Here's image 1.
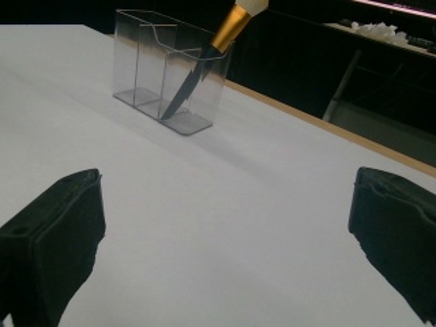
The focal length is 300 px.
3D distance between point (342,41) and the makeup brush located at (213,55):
93 centimeters
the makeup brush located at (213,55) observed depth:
32 centimeters
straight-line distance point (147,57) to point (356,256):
27 centimeters
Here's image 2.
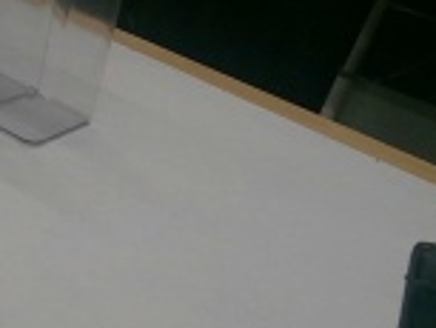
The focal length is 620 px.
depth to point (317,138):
46 centimeters
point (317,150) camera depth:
44 centimeters
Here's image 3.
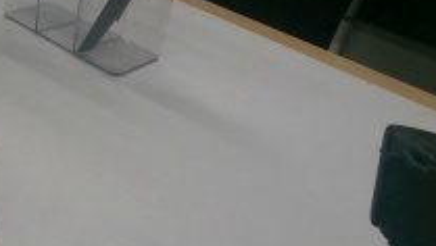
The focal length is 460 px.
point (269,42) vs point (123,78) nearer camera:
point (123,78)
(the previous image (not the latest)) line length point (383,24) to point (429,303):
169 centimeters
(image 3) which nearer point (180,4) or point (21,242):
point (21,242)
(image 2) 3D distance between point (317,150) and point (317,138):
2 centimeters
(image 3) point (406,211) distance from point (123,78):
26 centimeters
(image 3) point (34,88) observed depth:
28 centimeters
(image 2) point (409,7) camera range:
168 centimeters
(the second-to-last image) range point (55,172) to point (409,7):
152 centimeters
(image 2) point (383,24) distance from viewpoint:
170 centimeters
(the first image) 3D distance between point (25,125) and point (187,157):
16 centimeters
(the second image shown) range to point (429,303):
9 centimeters
